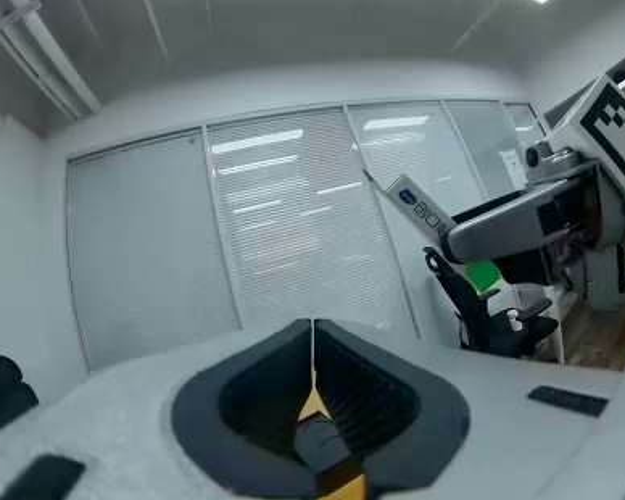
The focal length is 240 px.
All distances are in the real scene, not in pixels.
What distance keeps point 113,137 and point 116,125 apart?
0.106 meters

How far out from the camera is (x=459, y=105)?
1967mm

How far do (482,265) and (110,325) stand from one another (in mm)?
1811

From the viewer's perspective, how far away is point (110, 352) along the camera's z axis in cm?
124.1

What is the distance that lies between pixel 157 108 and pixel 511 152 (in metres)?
3.401

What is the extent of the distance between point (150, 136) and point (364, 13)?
7.831 feet

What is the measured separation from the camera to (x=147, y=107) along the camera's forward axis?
134.9 cm

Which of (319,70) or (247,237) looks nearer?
(247,237)

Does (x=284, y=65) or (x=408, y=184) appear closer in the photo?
(x=408, y=184)

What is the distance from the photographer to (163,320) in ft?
4.379

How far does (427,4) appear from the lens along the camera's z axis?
1680mm

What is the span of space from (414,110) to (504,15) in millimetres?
2492

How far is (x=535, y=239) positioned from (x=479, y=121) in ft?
9.159

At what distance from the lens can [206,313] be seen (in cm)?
139.4

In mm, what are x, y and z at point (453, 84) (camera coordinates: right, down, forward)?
(1531, -1693, 1985)

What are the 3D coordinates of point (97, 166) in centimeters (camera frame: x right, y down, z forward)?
(-148.5, -50.4, 127.3)

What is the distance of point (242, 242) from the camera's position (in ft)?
4.797

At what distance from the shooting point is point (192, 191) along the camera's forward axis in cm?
141.9

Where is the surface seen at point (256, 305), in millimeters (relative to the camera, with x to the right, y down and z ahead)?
(-330, 339, 1455)

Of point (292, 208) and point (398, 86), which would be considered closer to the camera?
point (292, 208)

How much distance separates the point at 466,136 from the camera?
1935 mm
